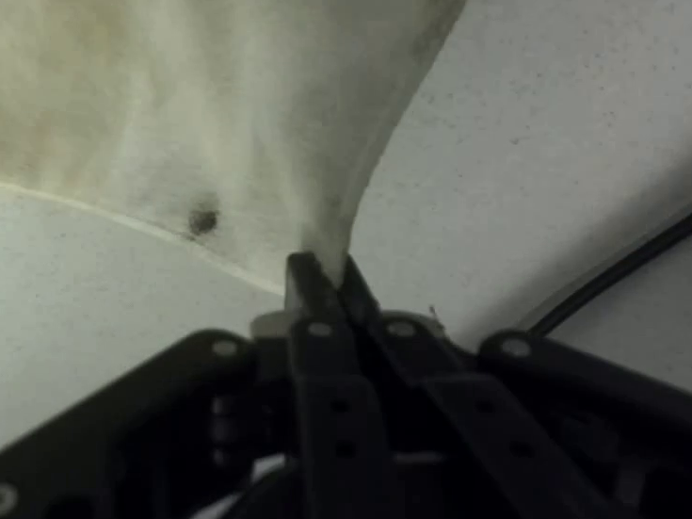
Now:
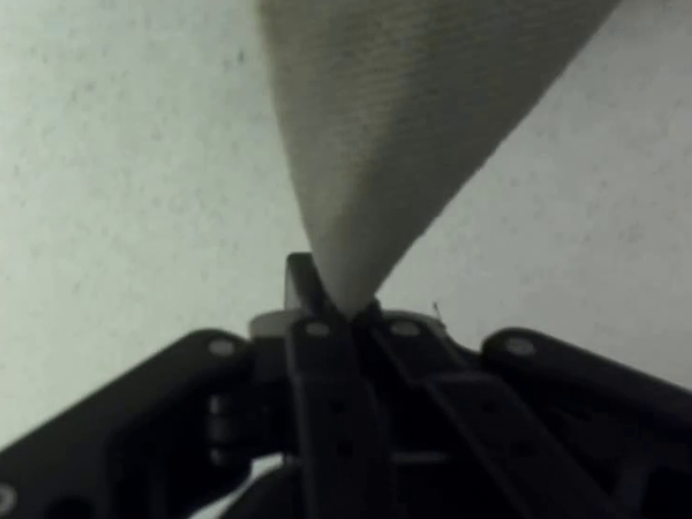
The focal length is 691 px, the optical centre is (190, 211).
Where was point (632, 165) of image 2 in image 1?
[48, 286]
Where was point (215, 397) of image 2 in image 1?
on the gripper
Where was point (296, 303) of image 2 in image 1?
on the gripper
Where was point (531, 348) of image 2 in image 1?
on the gripper
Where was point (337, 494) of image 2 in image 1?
on the gripper
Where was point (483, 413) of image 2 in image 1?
on the gripper
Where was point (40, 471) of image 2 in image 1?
on the gripper
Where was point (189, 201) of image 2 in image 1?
out of view
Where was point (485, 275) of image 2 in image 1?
out of view
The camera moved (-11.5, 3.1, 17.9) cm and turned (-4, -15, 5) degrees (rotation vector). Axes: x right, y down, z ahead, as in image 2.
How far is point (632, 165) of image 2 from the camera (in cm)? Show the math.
In image 1: (48, 286)
Lens distortion: small
With the camera's turn undone = (48, 286) rotated by (4, 15, -5) degrees = (236, 240)
Parallax in x = 236 - 632 = -396 px
Pixels from centre = 236 - 190 = 46 px
Depth = (focal length * move right - pixels from centre * move ahead) / parallax = (691 * (-11.5) - 46 * 17.9) / (-396) = (-7946.5 - 823.4) / (-396) = -8769.9 / (-396) = 22.1 cm
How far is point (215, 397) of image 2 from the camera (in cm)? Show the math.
In image 1: it moves with the camera, so can't triangulate
Estimated depth ~ 11.4 cm
